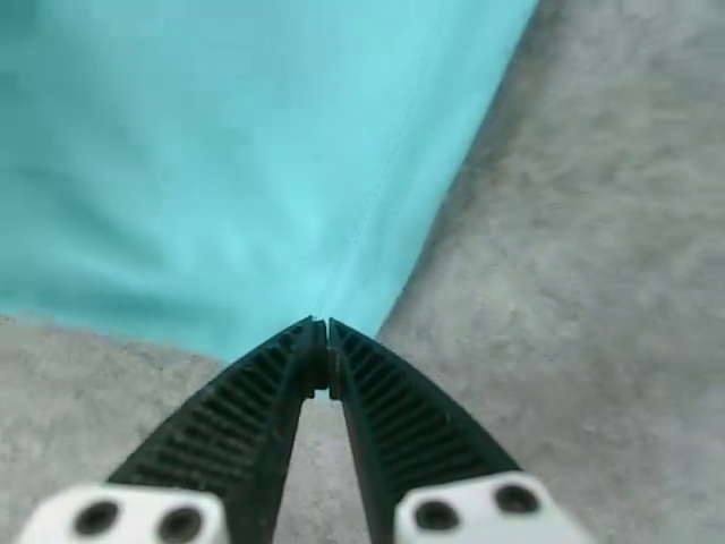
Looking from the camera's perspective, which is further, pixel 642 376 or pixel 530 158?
pixel 642 376

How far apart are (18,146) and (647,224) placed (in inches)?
7.71

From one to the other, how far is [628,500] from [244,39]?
226 mm

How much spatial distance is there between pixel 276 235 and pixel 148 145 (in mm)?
47

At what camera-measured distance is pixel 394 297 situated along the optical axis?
0.174 meters

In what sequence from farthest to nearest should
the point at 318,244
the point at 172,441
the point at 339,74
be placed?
the point at 318,244 > the point at 339,74 > the point at 172,441

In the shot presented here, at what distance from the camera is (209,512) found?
2.86 inches

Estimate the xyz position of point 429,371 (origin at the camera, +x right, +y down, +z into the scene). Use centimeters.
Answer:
(2.7, 3.8, 18.9)

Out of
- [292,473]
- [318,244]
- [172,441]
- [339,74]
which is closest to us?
[172,441]

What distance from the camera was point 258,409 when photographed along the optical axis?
98 millimetres

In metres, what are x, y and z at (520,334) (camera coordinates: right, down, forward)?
(0.058, 0.024, 0.181)

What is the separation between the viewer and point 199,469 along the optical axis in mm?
84

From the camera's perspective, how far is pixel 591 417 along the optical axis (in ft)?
0.643

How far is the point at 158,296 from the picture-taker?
0.175 m

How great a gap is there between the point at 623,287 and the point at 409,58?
10.2cm

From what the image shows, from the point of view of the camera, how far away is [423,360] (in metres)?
0.187

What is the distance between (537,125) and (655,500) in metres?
0.167

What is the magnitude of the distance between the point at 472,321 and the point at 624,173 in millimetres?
66

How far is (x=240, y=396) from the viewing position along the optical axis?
10.1 cm

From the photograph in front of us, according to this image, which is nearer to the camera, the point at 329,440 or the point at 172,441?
the point at 172,441

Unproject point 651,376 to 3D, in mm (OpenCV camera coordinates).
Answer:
(107, 40, 187)

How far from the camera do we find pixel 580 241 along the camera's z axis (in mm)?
165

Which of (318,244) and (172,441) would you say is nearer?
(172,441)
